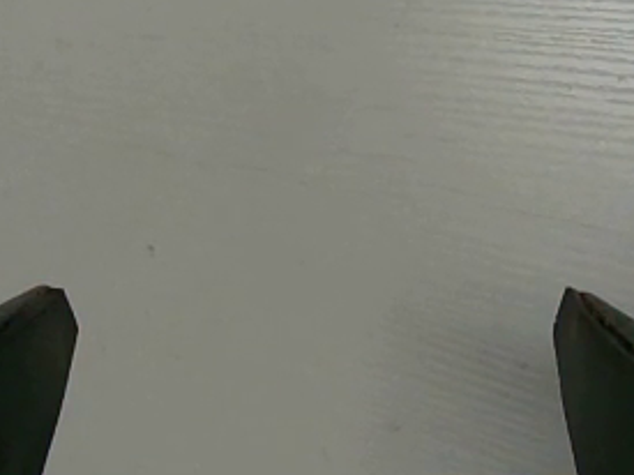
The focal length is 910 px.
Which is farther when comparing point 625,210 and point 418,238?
point 418,238

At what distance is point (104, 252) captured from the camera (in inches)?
15.77

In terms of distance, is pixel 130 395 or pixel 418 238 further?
pixel 130 395

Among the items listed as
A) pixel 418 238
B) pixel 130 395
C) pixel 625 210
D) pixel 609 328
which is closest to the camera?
pixel 609 328

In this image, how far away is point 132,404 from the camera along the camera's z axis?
39.9 centimetres

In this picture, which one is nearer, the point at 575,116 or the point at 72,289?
the point at 575,116

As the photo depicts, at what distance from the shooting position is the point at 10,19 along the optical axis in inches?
16.55

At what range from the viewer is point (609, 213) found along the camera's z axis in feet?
0.945

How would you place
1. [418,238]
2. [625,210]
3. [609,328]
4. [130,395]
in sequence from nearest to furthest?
[609,328] < [625,210] < [418,238] < [130,395]

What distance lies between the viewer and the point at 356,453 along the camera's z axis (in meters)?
0.343

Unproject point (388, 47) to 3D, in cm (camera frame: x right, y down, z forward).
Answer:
(2.6, -6.9, 32.4)

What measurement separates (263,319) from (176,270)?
0.154 ft

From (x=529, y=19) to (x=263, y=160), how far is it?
0.381ft

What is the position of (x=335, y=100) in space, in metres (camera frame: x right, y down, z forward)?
(0.007, -0.051, 0.336)

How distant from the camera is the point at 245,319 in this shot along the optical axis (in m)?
0.365

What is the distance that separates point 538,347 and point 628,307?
0.109 feet

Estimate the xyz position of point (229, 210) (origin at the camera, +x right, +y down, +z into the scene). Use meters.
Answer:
(-0.035, -0.011, 0.365)

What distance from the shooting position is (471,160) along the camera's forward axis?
1.020 feet

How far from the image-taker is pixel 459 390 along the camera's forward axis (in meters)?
0.320

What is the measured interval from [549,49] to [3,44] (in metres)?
0.259

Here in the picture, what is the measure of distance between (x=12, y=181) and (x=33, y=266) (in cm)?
4.1

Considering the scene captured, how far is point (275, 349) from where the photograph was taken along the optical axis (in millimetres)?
358

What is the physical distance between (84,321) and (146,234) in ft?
0.182
